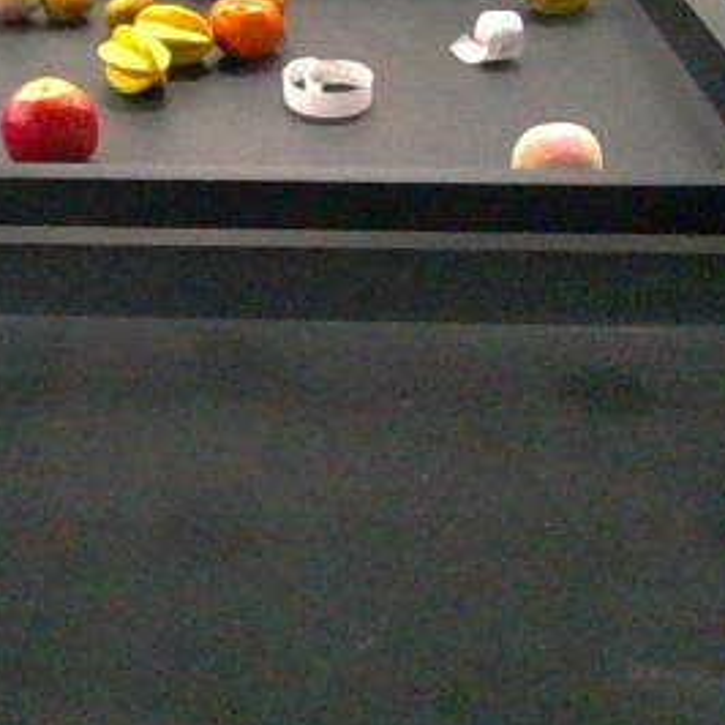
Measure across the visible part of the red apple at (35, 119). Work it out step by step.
Actual span ≈ 9.1 cm
Opposite edges: (0, 121), (95, 117)
Span in pixels = √((95 − 0)² + (121 − 117)²) = 95 px
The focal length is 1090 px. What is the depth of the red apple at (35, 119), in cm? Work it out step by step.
Depth = focal length × actual span ÷ span in pixels = 1090 × 9.1 ÷ 95 = 104.4 cm
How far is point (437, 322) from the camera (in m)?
0.840
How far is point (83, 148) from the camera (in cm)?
105.1
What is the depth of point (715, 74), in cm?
115.4
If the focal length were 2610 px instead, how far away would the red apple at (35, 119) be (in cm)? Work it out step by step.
Depth = focal length × actual span ÷ span in pixels = 2610 × 9.1 ÷ 95 = 250.0 cm
